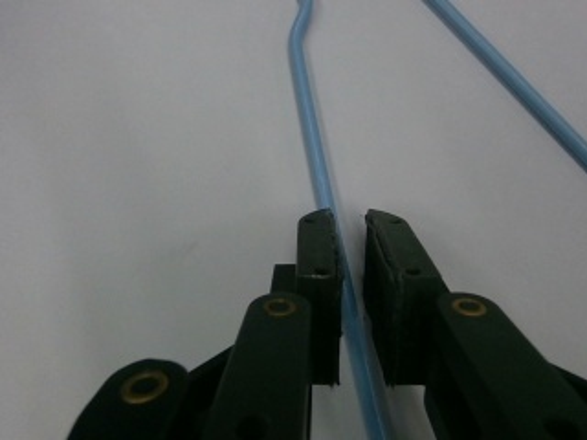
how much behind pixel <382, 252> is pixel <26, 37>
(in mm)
Approximately 61 millimeters

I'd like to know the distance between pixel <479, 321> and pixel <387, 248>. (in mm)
Approximately 22 millimeters

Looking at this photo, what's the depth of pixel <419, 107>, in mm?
Approximately 120 millimeters

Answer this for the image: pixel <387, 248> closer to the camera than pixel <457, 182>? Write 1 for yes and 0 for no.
1

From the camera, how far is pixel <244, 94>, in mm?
Approximately 127 millimeters

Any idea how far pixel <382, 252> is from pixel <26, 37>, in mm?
Approximately 143 millimeters

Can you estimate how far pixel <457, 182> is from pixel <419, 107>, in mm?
Approximately 27 millimeters

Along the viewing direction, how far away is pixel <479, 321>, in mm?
Approximately 62 millimeters

